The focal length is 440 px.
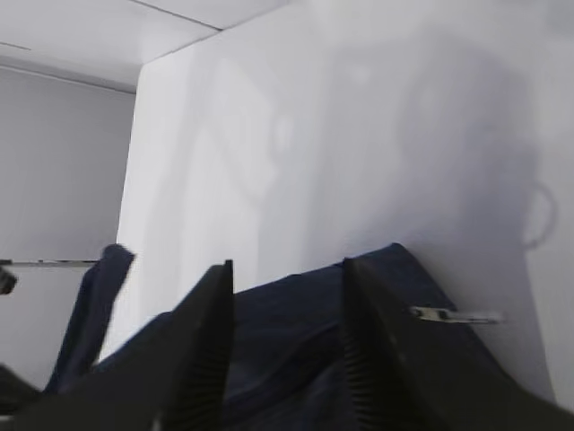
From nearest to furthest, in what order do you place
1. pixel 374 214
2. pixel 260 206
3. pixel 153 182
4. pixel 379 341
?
pixel 379 341
pixel 374 214
pixel 260 206
pixel 153 182

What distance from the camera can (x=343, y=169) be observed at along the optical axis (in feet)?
1.098

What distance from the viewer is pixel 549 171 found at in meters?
0.219

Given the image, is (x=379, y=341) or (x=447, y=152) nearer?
(x=379, y=341)

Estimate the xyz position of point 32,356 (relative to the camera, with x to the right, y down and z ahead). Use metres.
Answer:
(-0.480, 0.294, 0.832)

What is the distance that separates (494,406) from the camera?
0.060 metres

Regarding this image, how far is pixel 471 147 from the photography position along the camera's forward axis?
0.254 m

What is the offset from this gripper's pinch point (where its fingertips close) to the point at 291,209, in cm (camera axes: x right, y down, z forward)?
(0.3, -1.6, 26.0)

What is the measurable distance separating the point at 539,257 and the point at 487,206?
1.47 inches

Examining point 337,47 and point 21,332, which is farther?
point 21,332

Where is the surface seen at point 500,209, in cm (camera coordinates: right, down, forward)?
(11.3, 0.6, 23.6)

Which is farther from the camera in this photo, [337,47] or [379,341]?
[337,47]

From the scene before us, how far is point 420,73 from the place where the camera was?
0.289 meters

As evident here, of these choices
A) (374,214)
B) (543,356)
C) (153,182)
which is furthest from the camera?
(153,182)

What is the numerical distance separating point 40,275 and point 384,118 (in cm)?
78.5

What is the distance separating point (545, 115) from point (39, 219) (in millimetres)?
880

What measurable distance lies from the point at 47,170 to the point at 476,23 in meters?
0.836

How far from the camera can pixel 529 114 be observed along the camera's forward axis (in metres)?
0.230

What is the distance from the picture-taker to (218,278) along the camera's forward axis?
10.4cm

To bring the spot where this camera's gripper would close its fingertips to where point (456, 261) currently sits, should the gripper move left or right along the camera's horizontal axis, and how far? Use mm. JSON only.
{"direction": "right", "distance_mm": 97}

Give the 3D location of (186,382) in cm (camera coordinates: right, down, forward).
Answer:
(-1.6, 2.9, 7.1)

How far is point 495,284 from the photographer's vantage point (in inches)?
9.20

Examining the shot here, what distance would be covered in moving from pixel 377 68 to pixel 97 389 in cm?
29.8

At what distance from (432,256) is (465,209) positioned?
0.034 meters

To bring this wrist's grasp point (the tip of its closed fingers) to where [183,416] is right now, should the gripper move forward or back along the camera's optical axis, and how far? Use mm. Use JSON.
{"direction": "back", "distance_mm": 52}

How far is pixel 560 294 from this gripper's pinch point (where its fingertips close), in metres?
0.158

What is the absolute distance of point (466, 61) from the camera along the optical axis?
263 millimetres
